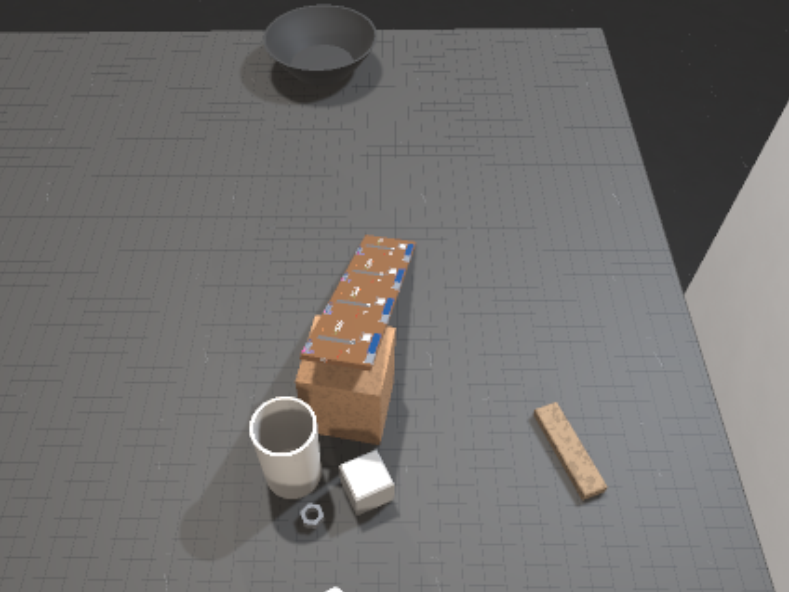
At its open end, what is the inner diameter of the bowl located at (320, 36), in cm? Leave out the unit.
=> 11
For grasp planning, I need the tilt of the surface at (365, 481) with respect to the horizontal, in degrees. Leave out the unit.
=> 1
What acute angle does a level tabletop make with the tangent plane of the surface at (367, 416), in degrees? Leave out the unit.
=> 90
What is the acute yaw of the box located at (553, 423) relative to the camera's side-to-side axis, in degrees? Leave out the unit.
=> 69
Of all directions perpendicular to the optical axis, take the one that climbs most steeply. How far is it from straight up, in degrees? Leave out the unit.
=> 52
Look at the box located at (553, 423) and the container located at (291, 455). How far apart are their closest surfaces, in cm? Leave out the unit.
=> 15
